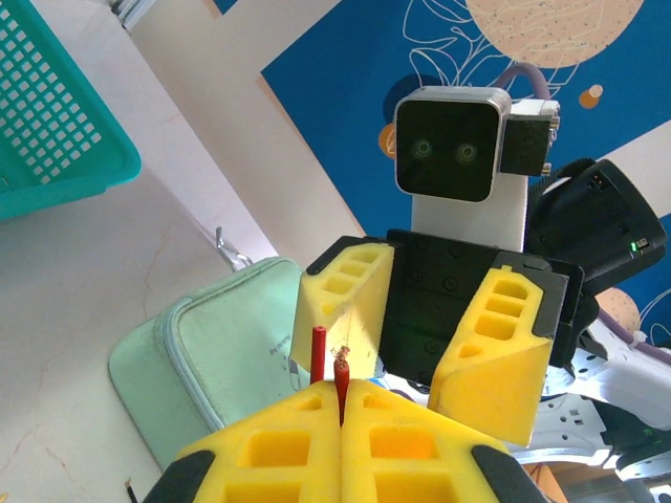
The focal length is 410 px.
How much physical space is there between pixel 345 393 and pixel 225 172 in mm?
740

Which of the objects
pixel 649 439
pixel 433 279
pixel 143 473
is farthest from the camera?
pixel 649 439

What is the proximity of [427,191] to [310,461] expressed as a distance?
5.41 inches

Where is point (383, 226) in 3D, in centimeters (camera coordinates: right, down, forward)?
(8.2, -4.2, 72.4)

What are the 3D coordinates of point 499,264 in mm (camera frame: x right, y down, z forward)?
(62, 5, 157)

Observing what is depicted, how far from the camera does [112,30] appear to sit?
0.63 meters

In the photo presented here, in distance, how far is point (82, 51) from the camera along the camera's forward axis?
1.809 feet

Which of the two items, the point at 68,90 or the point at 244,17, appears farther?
the point at 244,17

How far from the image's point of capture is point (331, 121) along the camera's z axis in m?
0.69

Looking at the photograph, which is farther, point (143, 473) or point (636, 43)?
point (636, 43)

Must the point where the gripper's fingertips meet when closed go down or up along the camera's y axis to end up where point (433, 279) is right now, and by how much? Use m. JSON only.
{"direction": "up", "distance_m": 0.022}

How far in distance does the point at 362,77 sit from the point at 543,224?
51.3 centimetres

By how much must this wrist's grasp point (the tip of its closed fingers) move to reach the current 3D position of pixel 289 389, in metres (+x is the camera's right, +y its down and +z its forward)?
(-0.050, 0.109, 0.334)

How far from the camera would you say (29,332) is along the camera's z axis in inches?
13.04

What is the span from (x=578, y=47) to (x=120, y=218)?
0.65m

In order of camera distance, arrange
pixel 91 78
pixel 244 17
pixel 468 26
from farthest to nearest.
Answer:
pixel 244 17, pixel 468 26, pixel 91 78

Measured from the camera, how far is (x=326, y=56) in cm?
66.5

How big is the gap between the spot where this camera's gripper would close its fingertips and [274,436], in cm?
2.5

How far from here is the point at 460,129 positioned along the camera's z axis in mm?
161

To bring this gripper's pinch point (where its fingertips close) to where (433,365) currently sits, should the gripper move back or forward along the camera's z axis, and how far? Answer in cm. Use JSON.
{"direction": "forward", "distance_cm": 8.8}

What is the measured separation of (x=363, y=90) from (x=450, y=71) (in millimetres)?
137

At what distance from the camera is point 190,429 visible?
33.7 cm

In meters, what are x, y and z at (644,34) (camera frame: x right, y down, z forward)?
(0.416, -0.293, 0.552)

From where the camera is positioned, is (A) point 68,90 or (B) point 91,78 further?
(B) point 91,78

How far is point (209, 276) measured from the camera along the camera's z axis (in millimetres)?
539

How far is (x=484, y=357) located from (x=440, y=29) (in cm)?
63.0

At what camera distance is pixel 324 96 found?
0.69 metres
